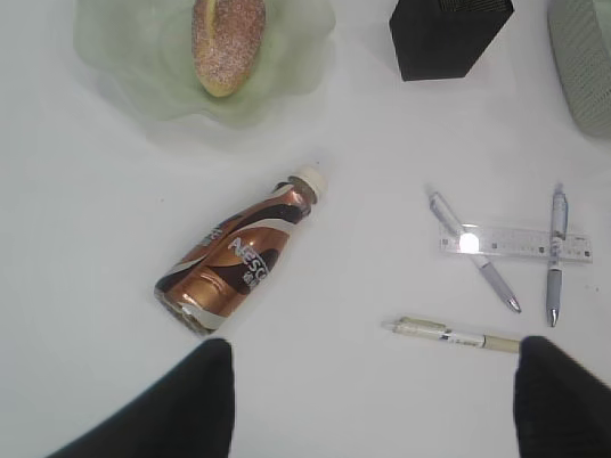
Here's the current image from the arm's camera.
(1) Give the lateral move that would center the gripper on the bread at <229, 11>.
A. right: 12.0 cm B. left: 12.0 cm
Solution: B. left: 12.0 cm
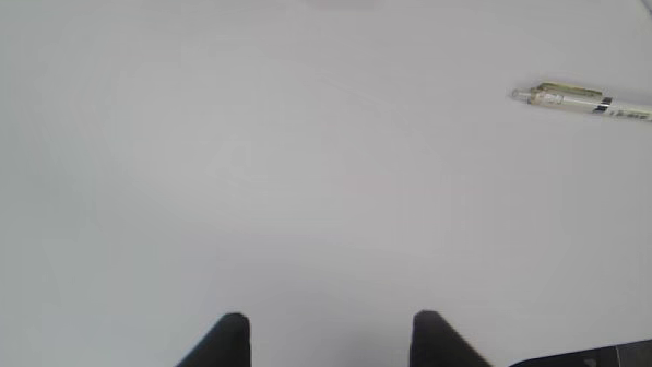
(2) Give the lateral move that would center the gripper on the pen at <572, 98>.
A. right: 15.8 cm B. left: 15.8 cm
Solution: A. right: 15.8 cm
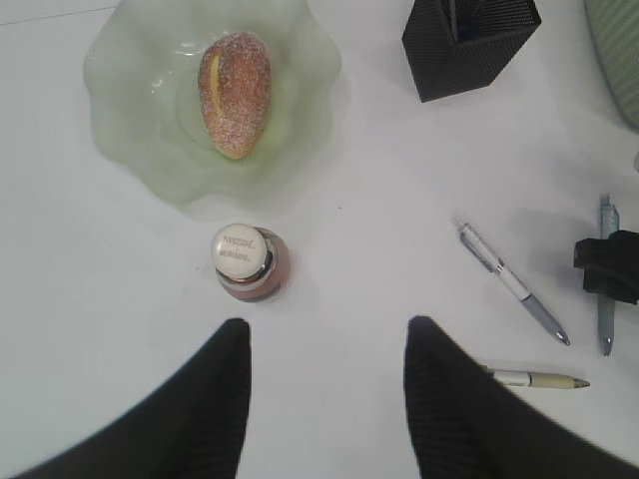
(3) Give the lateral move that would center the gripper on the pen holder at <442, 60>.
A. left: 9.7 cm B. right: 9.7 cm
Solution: B. right: 9.7 cm
